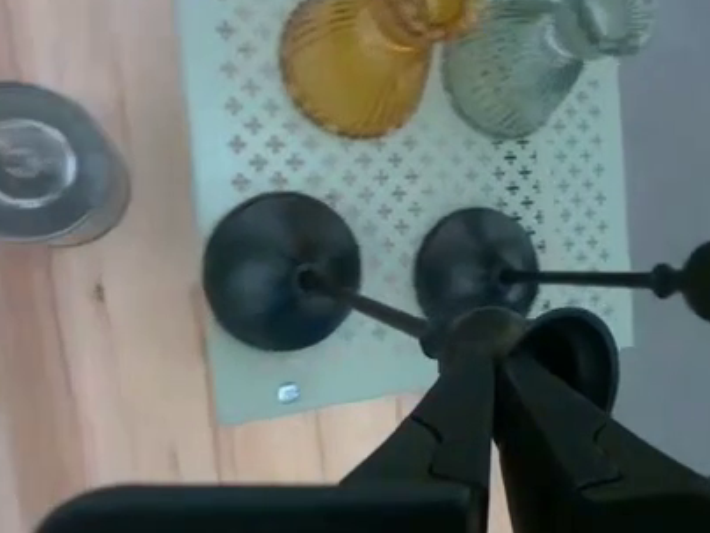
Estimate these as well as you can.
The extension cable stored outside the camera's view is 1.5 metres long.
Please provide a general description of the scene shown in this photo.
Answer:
The photo looks down on a pale, perforated mat or tray resting on a light wooden surface. Two dark, slender-stemmed stands and two ribbed glass vessels, one amber and one pale green, are on it, while a greyish glass stands to the left. Dark gripper fingers extend into view from the bottom.
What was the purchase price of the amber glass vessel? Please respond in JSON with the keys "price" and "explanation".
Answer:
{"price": null, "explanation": "The purchase price cannot be determined from the photo."}
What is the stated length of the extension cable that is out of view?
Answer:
The extension cable is stated to be 1.5 metres long.
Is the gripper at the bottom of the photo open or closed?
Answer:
The gripper appears to be mostly closed, with its fingers close together.
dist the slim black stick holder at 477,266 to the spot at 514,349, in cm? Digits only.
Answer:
17.2
